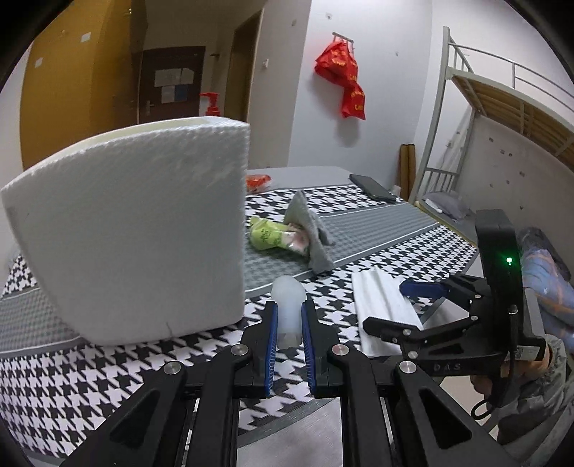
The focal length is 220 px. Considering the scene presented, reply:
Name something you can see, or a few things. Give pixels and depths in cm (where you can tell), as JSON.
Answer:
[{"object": "big white foam box", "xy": [135, 222], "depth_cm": 9.9}, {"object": "bunk bed", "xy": [502, 108]}]

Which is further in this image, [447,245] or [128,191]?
[447,245]

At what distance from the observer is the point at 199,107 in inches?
113.07

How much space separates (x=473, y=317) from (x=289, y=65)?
64.90 inches

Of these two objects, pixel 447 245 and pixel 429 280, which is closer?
pixel 429 280

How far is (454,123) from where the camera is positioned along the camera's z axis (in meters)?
1.498

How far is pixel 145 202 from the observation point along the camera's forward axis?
3.78 inches

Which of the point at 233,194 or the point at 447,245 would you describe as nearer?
the point at 233,194

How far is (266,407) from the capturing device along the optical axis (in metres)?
0.132

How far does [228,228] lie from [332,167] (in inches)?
25.33

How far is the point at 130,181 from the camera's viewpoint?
86 mm

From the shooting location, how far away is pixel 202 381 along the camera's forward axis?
0.066 metres

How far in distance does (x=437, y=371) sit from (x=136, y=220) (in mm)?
209

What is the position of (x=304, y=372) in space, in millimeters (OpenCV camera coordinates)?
(12, 99, 160)

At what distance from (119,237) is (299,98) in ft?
4.793

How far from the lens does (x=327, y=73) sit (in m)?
1.076

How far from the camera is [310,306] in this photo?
11.4 cm

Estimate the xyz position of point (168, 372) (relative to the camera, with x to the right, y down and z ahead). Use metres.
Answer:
(-0.044, 0.044, 0.062)
